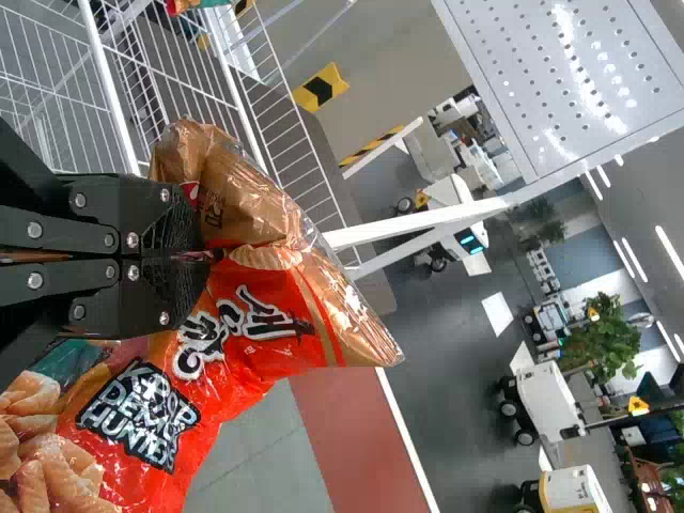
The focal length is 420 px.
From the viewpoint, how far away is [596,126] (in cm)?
47.7

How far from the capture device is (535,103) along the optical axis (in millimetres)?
506

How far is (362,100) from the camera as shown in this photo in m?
2.010

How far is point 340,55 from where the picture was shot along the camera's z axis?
1.789 meters

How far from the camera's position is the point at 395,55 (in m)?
1.786

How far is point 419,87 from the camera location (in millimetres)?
2082

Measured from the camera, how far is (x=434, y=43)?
71.12 inches

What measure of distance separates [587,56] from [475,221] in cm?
22.8

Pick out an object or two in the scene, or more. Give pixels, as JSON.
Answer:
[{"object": "bag", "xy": [267, 322]}]

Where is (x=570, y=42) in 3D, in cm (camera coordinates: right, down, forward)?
(26.3, -25.0, 49.1)

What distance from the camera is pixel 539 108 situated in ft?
1.654

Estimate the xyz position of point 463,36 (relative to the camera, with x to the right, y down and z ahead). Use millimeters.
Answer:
(152, -284, 546)

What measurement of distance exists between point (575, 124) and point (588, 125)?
1.3cm

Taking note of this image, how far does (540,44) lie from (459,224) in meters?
0.238

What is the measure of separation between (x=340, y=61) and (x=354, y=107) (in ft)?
0.926
